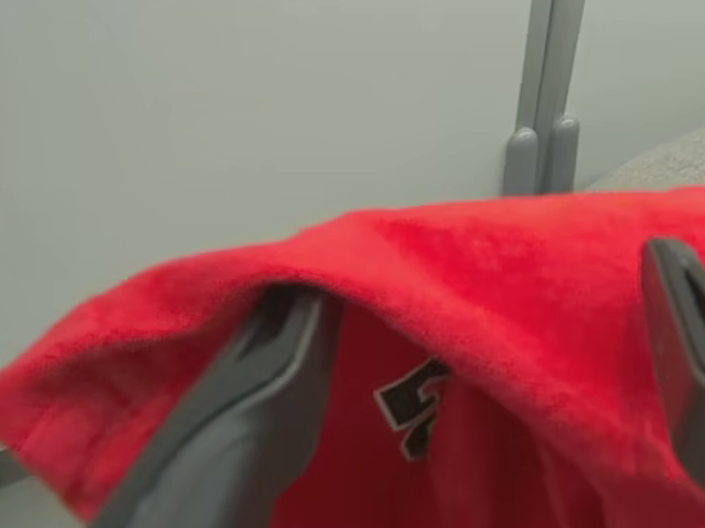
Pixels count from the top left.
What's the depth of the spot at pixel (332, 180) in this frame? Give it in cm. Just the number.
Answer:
70.5
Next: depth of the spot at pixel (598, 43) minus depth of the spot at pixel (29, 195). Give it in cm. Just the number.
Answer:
22.0
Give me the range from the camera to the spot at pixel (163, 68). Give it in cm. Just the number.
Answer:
56.8
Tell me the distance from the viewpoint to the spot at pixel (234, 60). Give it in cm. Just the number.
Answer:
59.3
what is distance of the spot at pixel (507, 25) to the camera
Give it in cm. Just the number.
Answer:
71.3
